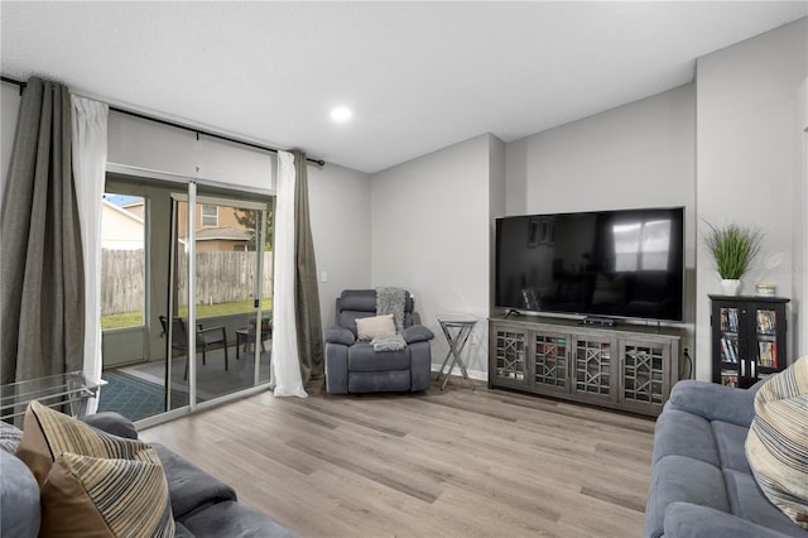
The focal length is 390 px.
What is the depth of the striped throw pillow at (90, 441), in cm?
101.3
